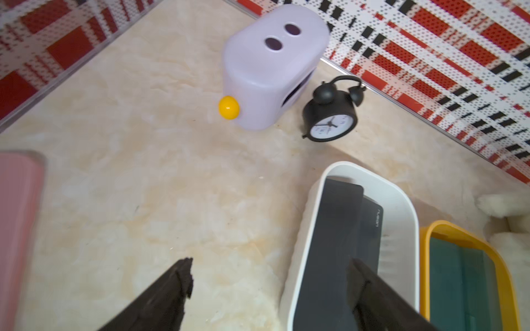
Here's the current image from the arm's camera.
1. Ignoring left-right and up-down, how far ahead of the fingers along the approach axis is the small yellow ball?
Approx. 7.8 inches.
2. Relative to the hand, does the small yellow ball fall on the left or right?
Left.
